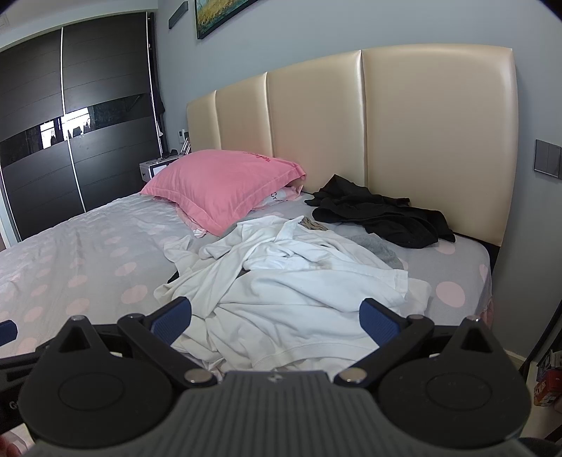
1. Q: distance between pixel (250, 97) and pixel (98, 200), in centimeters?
approx. 184.6cm
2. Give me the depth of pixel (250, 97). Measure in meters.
approx. 1.091m
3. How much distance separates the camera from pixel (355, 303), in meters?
approx. 0.320m
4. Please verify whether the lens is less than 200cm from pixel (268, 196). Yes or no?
yes
